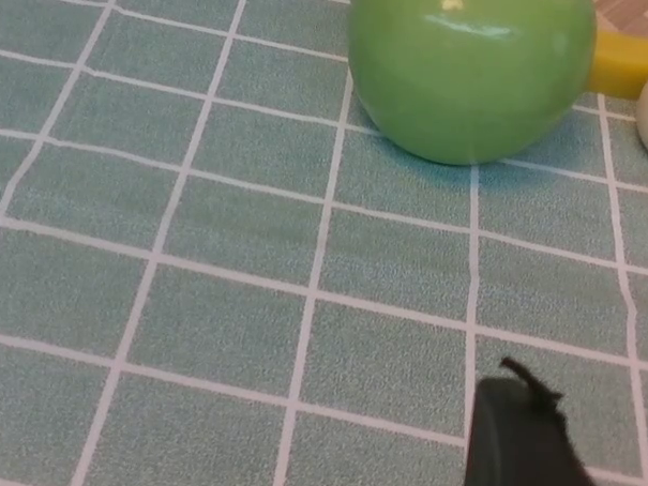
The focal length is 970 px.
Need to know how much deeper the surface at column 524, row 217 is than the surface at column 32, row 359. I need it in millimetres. 75 mm
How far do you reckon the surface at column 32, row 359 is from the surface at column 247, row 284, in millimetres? 65 mm
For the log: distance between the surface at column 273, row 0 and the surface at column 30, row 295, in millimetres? 174 mm
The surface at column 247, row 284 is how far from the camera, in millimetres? 281 mm
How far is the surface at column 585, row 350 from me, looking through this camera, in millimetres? 290 mm
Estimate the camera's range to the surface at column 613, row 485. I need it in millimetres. 261 mm
